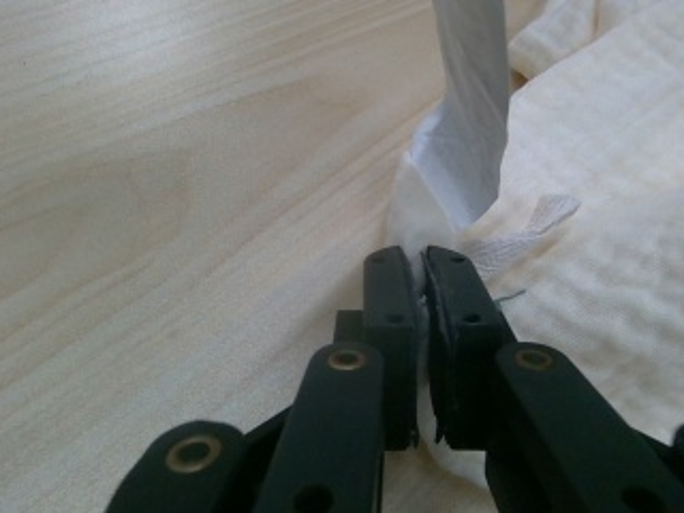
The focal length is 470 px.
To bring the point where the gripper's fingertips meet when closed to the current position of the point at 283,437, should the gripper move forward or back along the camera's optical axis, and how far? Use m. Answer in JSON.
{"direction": "back", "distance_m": 0.056}

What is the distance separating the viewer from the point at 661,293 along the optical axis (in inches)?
4.17

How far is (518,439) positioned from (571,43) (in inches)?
6.40

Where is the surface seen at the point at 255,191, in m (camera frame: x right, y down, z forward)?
(-0.024, -0.018, 0.130)

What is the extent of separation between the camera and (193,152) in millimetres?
134

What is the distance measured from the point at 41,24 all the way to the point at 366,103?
10.4 centimetres

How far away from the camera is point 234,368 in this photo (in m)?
0.107

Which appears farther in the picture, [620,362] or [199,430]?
[620,362]

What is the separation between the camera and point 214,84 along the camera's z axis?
5.77 inches

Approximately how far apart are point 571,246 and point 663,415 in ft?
0.139

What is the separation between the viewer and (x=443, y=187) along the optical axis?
11.3 centimetres

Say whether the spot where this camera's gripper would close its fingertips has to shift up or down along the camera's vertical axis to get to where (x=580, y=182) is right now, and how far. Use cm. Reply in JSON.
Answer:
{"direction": "up", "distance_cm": 2.9}

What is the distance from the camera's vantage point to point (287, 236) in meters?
0.124

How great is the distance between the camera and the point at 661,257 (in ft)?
0.369

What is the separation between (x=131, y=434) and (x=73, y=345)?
0.081ft

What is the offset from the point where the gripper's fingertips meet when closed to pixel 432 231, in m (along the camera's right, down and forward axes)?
(0.004, -0.013, -0.007)

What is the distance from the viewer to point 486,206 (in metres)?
0.114

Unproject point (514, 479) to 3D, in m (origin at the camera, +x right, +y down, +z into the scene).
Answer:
(0.025, 0.032, 0.065)

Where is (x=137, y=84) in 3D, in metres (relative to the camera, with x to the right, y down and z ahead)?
(-0.061, -0.052, 0.143)

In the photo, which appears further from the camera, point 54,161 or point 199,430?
point 54,161

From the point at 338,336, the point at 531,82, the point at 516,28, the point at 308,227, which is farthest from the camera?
the point at 516,28

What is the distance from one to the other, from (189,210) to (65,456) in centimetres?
6.2

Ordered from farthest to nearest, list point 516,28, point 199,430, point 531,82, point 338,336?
point 516,28 → point 531,82 → point 338,336 → point 199,430

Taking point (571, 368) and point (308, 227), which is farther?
point (308, 227)

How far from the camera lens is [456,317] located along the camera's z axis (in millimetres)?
75

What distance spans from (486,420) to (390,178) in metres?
0.081

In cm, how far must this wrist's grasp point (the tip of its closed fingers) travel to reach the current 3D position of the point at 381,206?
2.9
